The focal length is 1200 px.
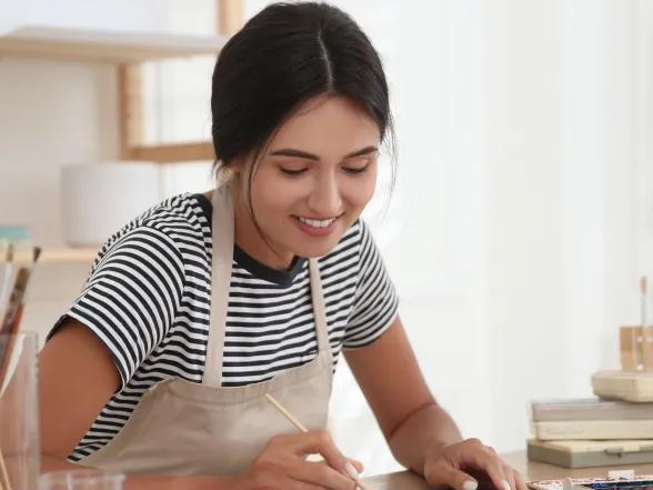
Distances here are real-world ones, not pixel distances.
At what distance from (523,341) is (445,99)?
0.84 metres

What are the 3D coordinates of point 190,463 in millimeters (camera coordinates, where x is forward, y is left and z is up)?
(1572, 179, -287)

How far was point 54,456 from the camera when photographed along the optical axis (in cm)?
135

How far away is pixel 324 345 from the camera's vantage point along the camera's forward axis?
5.77ft

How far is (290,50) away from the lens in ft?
4.89

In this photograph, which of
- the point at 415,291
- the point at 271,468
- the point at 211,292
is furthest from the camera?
the point at 415,291

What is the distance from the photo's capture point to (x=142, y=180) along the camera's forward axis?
274 cm

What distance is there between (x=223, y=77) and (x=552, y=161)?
250 centimetres

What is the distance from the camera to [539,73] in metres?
3.89

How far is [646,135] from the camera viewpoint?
3776 millimetres

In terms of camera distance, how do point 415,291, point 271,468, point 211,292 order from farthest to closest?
1. point 415,291
2. point 211,292
3. point 271,468

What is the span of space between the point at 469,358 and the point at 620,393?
7.25 feet

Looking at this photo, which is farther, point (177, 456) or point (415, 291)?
point (415, 291)

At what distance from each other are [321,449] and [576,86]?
273cm

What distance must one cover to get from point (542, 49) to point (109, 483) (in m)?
3.17

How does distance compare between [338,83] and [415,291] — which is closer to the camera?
[338,83]

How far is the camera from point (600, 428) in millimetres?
1663

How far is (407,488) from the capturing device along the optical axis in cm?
152

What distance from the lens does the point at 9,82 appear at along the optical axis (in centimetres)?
287

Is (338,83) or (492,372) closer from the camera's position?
(338,83)

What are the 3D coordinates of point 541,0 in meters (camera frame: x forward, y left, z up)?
(3.88, -0.70, 0.79)

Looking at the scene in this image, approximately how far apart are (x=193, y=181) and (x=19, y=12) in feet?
2.47

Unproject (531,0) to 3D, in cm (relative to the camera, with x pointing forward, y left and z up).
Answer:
(391, -67, 80)
